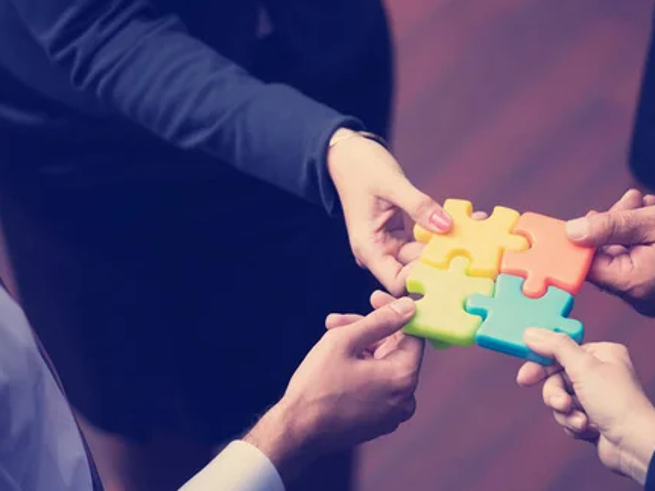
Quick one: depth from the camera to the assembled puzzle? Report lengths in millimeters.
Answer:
1129 millimetres
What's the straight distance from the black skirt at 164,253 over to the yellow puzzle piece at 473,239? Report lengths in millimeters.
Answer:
294 millimetres
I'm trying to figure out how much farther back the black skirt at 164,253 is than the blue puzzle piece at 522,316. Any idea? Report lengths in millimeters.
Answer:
182 millimetres
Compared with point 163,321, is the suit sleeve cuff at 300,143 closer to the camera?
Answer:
yes
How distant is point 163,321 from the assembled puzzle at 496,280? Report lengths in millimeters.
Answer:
352 millimetres
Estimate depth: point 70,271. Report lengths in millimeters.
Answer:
1293 millimetres
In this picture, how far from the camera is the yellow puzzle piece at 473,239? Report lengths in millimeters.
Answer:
1144 millimetres
